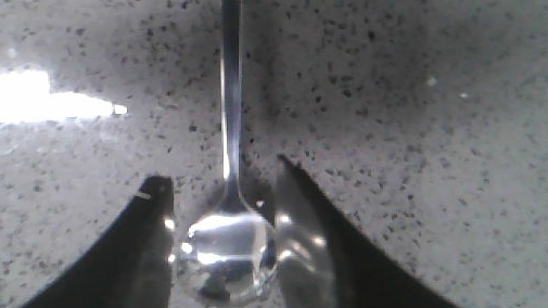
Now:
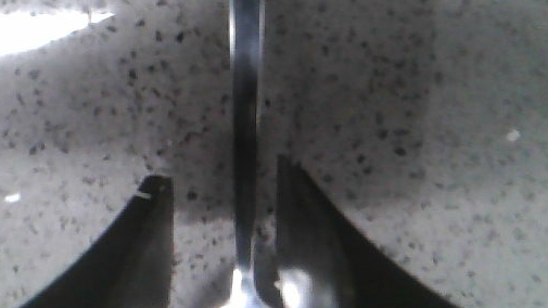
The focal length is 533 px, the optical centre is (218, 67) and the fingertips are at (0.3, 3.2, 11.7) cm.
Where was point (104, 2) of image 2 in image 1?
out of view
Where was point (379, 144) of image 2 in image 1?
[331, 88]
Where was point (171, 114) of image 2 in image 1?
[178, 63]
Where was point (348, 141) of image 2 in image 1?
[308, 85]
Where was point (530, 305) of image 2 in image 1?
[460, 225]
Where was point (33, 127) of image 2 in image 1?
[77, 71]
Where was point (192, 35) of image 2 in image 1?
[193, 3]
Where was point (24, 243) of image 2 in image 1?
[65, 166]
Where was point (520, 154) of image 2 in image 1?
[438, 96]
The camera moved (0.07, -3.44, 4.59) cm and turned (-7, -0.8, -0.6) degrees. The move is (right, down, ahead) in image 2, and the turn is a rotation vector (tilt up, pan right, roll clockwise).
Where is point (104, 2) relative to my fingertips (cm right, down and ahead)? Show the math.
Same point in image 1: out of view, so can't triangulate
Estimated depth ≈ 11.9 cm
Right of the camera = (x − centre x) × depth ÷ focal length = (104 − 218) × 11.9 ÷ 533 = -2.5 cm
Down from the camera = (y − centre y) × depth ÷ focal length = (2 − 67) × 11.9 ÷ 533 = -1.5 cm
From the fingertips = (right, down, depth) − fingertips = (-2.5, -1.5, 11.9) − (0.3, 3.2, 11.7) = (-2.8, -4.7, 0.2) cm
Between the fingers? no
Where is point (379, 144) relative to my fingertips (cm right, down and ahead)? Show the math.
Same point in image 1: (331, 88)
Lens distortion: small
Corrected for the turn = (331, 88) rotated by (7, 0.8, 0.6) degrees = (339, 24)
Parallax in y = 24 − 144 = -120 px
Pixels from centre = 24 − 67 = -43 px
Depth = (focal length × move down − pixels from centre × move ahead) ÷ parallax = (533 × (-3.44) − (-43) × 4.59) ÷ (-120) = (-1833.52 − (-197.37)) ÷ (-120) = -1636.15 ÷ (-120) = 13.6 cm
Right of the camera = (x − centre x) × depth ÷ focal length = (379 − 218) × 13.6 ÷ 533 = 4.1 cm
Down from the camera = (y − centre y) × depth ÷ focal length = (144 − 67) × 13.6 ÷ 533 = 2.0 cm
From the fingertips = (right, down, depth) − fingertips = (4.1, 2.0, 13.6) − (0.3, 3.2, 11.7) = (3.8, -1.2, 1.9) cm
Between the fingers? no
